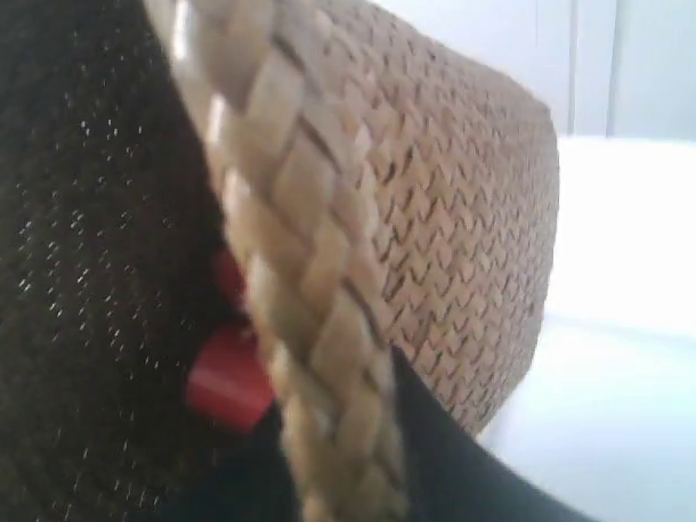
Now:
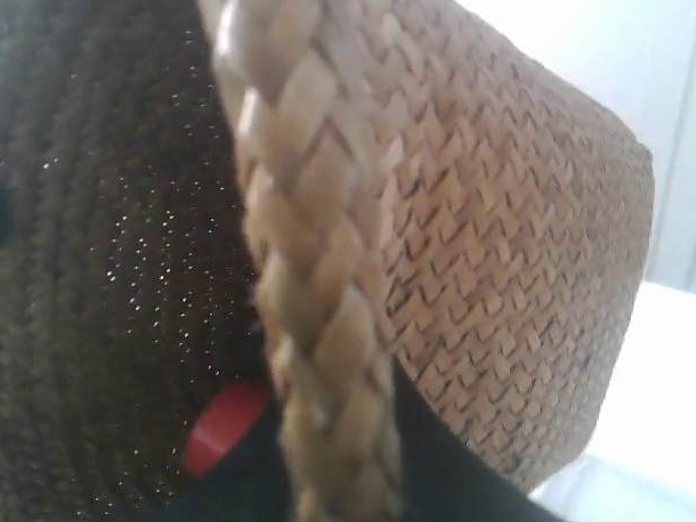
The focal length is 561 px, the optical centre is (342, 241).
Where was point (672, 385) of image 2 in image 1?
[617, 264]
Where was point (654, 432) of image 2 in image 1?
[602, 316]
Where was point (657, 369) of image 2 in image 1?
[600, 250]
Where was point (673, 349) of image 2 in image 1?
[615, 226]
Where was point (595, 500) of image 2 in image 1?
[547, 398]
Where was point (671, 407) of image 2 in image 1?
[618, 287]
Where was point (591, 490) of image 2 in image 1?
[542, 388]
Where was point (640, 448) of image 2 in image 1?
[589, 335]
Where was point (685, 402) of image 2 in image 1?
[631, 280]
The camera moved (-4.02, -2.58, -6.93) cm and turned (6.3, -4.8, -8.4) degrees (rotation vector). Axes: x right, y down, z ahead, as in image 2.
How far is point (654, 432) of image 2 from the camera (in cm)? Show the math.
Same point in image 1: (602, 316)
Lens distortion: small
Without the rotation = (602, 316) rotated by (-6.3, 4.8, 8.4) degrees = (649, 428)
Parallax in x = 649 - 654 = -5 px, too small to triangulate
Depth ~ 49.5 cm
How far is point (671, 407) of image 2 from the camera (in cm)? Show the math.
Same point in image 1: (618, 287)
Lens distortion: small
Without the rotation = (618, 287) rotated by (-6.3, 4.8, 8.4) degrees = (670, 400)
Parallax in y = 400 - 407 = -7 px, too small to triangulate
Depth ~ 51.4 cm
